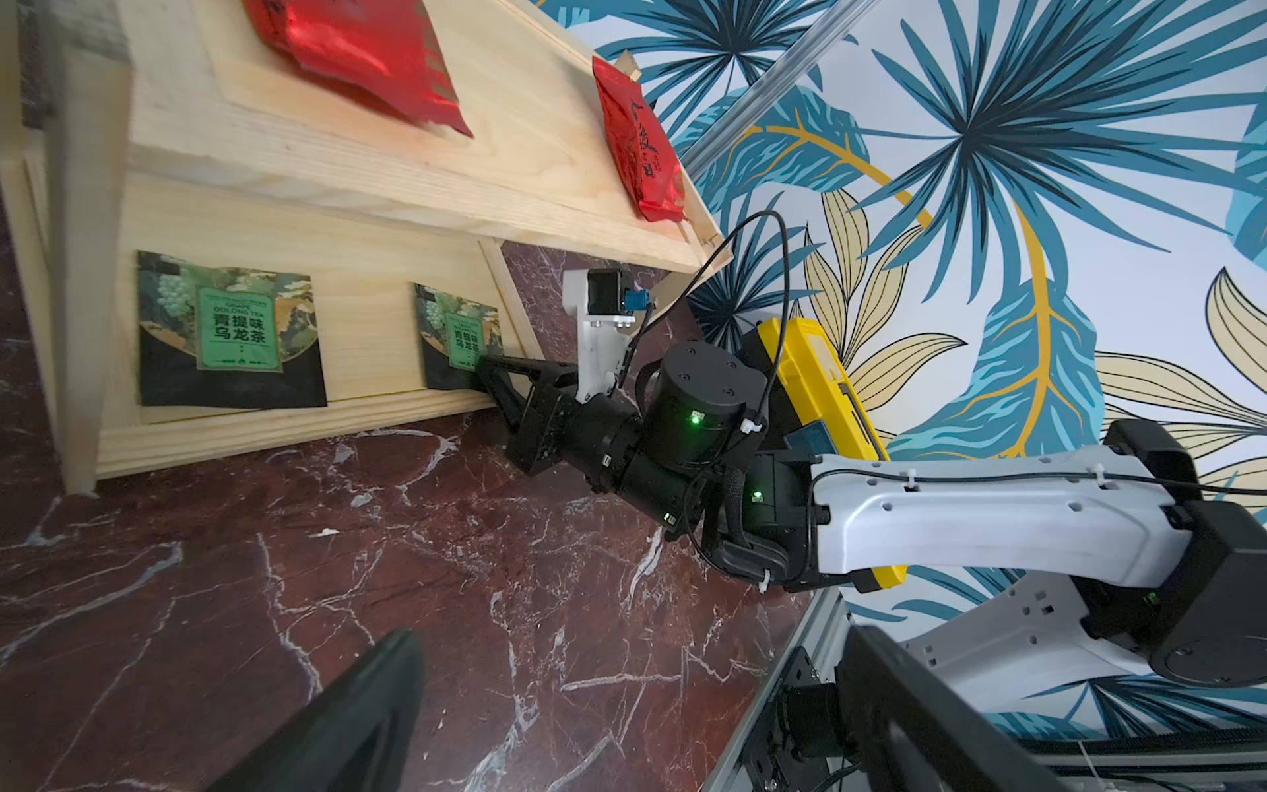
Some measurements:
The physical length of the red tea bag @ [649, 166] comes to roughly 109 mm.
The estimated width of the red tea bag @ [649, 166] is 35 mm.
